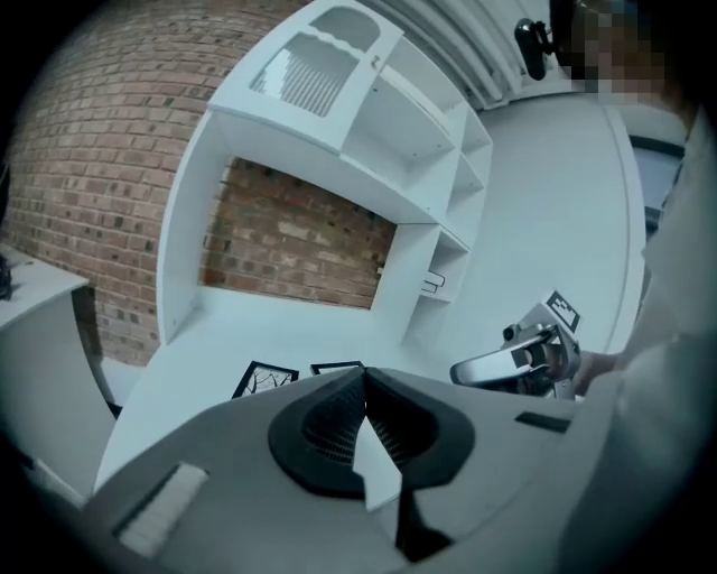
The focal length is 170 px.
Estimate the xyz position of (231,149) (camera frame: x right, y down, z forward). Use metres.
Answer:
(-0.380, -0.395, 0.346)

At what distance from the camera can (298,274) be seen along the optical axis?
0.67 m

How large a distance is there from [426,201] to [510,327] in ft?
1.88

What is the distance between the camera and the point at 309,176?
18.83 inches

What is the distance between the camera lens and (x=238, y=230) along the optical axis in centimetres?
51.7

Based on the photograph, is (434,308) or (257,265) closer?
(257,265)

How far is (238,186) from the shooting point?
473 millimetres

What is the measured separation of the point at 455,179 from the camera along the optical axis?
0.71 metres

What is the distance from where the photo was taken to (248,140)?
0.981 feet

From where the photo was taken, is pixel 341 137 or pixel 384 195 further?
pixel 384 195

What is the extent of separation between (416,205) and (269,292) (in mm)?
619

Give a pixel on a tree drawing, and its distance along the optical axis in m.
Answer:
(266, 380), 0.300 m

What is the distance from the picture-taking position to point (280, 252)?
614 mm

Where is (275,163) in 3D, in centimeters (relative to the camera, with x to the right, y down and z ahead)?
(-26.3, -36.9, 42.1)

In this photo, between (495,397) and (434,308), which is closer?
(495,397)

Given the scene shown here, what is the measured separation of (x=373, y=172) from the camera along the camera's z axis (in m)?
0.39

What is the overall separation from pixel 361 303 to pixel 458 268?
50.8 cm

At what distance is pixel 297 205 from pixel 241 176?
9.16 inches
